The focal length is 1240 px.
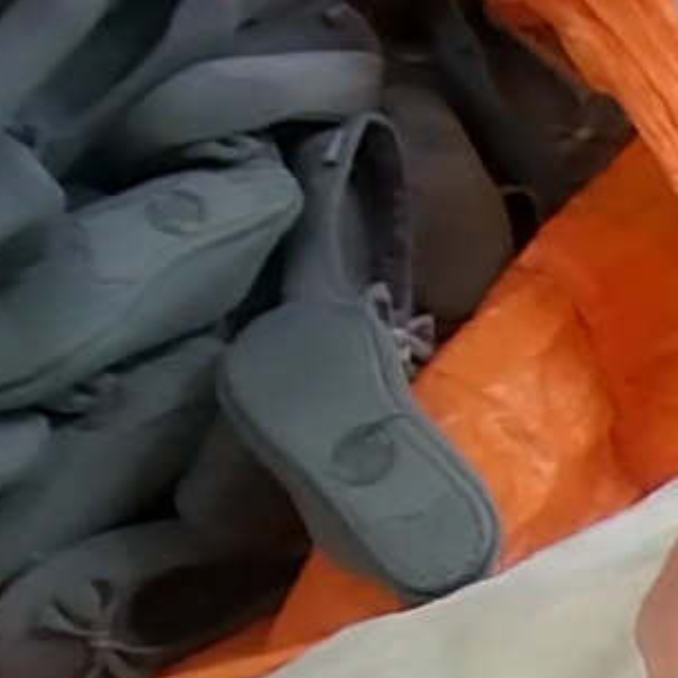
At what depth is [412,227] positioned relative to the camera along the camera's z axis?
86.3 cm

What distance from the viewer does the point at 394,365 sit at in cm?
69.1

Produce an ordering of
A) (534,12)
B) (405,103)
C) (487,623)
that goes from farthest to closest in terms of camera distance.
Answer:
(405,103), (534,12), (487,623)

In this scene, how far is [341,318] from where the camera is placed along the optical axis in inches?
29.45

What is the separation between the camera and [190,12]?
2.633 ft

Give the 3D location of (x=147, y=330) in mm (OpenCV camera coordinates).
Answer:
(-113, -5, 750)

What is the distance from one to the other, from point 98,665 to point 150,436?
139mm

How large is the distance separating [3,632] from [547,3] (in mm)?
515

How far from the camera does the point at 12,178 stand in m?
0.76

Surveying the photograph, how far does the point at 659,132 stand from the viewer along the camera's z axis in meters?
0.73

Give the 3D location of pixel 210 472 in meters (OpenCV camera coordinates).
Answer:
(-0.079, 0.082, 0.767)

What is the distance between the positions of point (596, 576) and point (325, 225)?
50.1 cm

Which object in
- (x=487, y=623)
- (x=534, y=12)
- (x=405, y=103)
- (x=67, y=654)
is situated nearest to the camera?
(x=487, y=623)

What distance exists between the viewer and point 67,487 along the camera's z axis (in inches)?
29.36

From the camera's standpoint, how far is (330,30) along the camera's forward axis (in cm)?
99.3

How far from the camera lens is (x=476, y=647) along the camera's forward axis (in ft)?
1.10

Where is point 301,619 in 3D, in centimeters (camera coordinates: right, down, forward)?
(-2.0, 15.2, 67.3)

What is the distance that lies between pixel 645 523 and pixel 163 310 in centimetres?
43.7

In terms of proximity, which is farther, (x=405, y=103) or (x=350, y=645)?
(x=405, y=103)

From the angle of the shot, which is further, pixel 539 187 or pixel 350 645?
pixel 539 187

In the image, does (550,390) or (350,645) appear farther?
(550,390)

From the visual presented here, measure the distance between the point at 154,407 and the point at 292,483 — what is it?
14.9cm

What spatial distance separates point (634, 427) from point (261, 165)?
0.991ft
